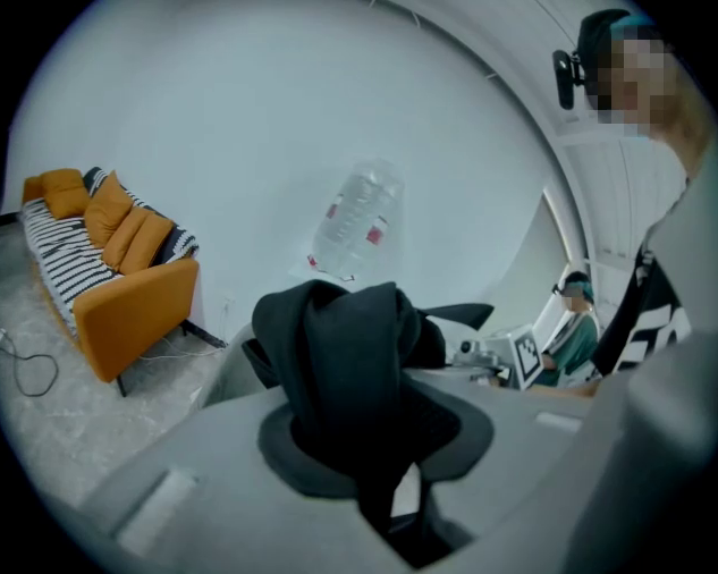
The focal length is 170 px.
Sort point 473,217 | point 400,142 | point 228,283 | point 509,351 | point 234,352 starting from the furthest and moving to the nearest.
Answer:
point 473,217 > point 228,283 > point 400,142 > point 234,352 > point 509,351

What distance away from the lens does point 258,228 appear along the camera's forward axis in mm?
746

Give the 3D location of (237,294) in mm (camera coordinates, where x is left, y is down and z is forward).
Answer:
(660, 40, 822)

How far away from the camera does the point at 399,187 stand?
0.60 metres

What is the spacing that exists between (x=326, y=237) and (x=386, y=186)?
296 millimetres

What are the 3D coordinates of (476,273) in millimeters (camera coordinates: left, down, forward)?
(-809, -90, 1035)

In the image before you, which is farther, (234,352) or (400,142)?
(400,142)

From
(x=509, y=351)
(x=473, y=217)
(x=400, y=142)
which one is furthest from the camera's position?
(x=473, y=217)

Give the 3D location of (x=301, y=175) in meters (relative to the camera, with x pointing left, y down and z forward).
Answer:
(0.275, -0.529, 0.705)

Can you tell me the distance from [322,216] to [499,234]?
1.17 meters

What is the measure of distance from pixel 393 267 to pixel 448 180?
59.3cm

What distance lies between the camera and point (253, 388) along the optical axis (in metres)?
0.36

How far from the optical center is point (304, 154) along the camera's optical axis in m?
0.68

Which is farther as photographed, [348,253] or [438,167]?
[438,167]

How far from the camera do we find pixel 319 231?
0.64 m

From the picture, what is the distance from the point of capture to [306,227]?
30.78 inches

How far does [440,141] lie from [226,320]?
5.234 feet

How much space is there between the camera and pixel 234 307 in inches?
33.07

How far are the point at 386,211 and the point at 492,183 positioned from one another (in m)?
0.89

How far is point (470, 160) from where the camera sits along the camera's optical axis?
774 mm

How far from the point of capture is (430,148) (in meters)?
0.73

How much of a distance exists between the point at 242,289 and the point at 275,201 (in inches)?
19.27

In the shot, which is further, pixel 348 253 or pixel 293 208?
pixel 293 208
